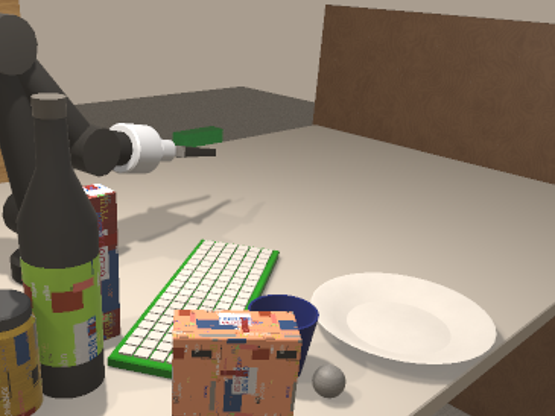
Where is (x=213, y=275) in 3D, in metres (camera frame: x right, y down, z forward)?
(-0.091, 0.096, 0.856)

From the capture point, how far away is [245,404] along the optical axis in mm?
460

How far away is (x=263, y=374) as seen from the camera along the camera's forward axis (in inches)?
17.78

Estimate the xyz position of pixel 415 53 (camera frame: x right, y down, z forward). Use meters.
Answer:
(0.354, -0.395, 1.652)

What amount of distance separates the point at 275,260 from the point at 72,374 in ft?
1.356

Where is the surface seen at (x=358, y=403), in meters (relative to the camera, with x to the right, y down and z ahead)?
(0.085, 0.208, 0.640)

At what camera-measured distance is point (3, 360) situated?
1.719ft

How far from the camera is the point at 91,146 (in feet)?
2.601

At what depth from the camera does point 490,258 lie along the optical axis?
1038 mm

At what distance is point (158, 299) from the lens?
2.546 feet

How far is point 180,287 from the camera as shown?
815 millimetres

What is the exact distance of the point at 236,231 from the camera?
1.061 m

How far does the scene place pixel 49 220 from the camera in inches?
21.06
